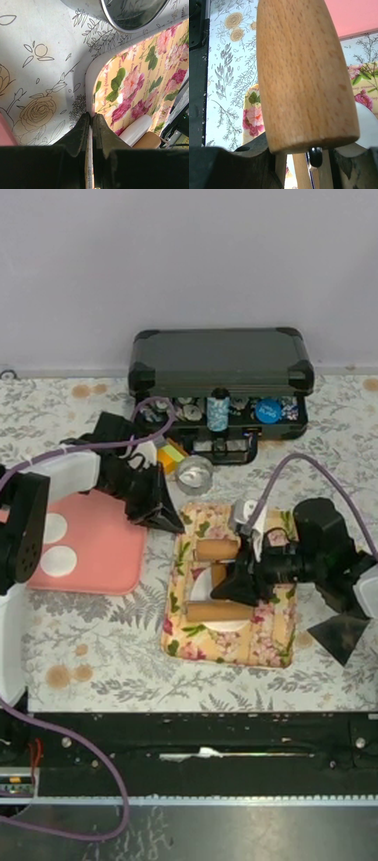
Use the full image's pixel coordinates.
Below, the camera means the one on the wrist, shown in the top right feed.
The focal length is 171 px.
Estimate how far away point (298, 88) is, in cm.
7.0
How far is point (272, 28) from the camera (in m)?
0.080
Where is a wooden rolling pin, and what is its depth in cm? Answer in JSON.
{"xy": [304, 75], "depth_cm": 7.1}
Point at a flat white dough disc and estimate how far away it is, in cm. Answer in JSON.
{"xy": [367, 132], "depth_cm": 19.7}
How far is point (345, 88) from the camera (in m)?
0.075
